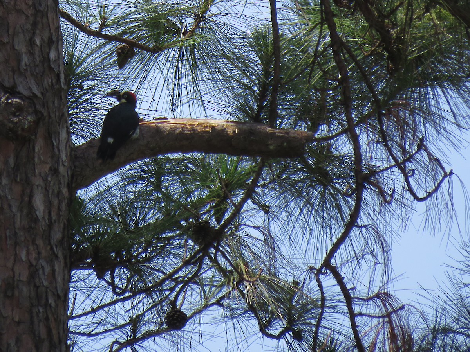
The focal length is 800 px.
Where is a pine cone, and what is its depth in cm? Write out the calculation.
Position in the image: (204, 233)
Endpoints: (192, 227), (216, 241)
Size in the image = √((216 − 192)² + (241 − 227)²) = 28 px
Physical size ≈ 8.5 cm
Distance = focal length × physical size ÷ size in the image = 800 × 8.5 ÷ 28 = 242.9 cm
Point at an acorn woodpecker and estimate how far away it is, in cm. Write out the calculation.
Position in the image: (119, 124)
Endpoints: (105, 161), (130, 91)
Size in the image = √((130 − 105)² + (161 − 91)²) = 74 px
Physical size ≈ 20.4 cm
Distance = focal length × physical size ÷ size in the image = 800 × 20.4 ÷ 74 = 220.5 cm
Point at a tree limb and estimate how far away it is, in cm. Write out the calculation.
Position in the image: (188, 143)
Endpoints: (72, 158), (311, 133)
Size in the image = √((311 − 72)² + (158 − 133)²) = 240 px
Physical size ≈ 66.2 cm
Distance = focal length × physical size ÷ size in the image = 800 × 66.2 ÷ 240 = 220.7 cm
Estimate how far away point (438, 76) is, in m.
2.40
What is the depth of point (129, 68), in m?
2.43
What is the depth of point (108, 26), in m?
2.38
